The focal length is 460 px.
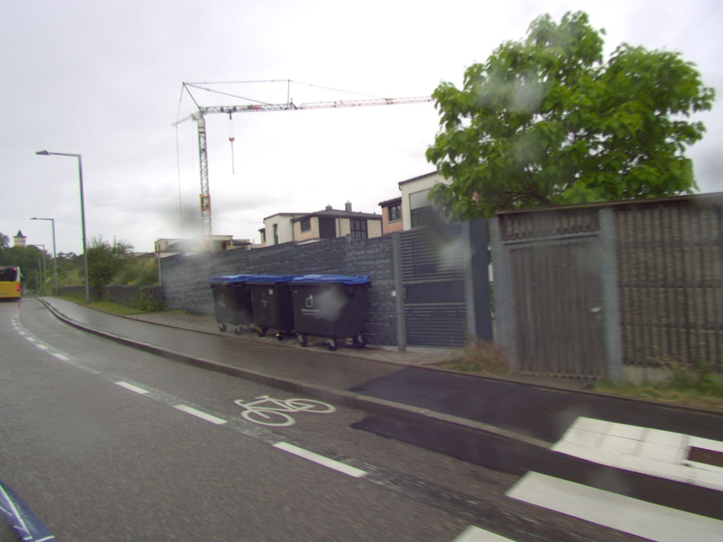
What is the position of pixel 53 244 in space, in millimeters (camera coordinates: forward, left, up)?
(50034, 32886, 2702)

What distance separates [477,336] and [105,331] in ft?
38.2

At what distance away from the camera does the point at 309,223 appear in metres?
42.5

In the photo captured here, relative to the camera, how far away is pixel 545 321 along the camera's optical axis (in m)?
6.71

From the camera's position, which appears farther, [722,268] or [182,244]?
[182,244]

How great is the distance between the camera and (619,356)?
6.10 metres

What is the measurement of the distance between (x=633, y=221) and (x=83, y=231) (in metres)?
27.4

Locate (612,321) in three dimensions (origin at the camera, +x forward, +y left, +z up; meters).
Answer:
(6.17, -3.41, -0.67)

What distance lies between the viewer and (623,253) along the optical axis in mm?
6080

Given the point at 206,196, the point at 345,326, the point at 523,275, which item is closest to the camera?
the point at 523,275

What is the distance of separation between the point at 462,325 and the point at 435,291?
75 cm

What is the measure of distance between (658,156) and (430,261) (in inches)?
223

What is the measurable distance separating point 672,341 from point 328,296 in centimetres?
504

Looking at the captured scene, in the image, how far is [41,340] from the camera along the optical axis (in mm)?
12747

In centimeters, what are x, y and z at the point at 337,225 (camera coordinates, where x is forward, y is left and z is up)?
(4319, 223, 418)

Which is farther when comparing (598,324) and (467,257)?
(467,257)

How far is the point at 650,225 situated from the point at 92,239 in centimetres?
3015

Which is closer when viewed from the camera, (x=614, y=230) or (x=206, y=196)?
(x=614, y=230)

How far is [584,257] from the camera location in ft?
21.1

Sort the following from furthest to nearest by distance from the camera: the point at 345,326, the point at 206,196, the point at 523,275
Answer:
the point at 206,196
the point at 345,326
the point at 523,275

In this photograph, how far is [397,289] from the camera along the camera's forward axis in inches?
330

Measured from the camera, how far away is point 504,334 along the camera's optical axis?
6.97 m

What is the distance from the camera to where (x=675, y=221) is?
574 cm
